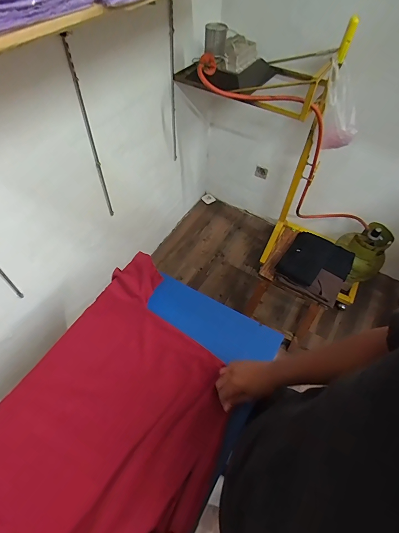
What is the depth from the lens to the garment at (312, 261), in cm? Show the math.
Opposite edges: (287, 249), (345, 279)
Real span parallel to the image plane: about 26.6 cm
Apparent span = sqrt((345 - 287)^2 + (279 - 249)^2) = 65 px
Focal length: about 310 px
Depth = focal length * real span / apparent span = 310 * 26.6 / 65 = 126.9 cm
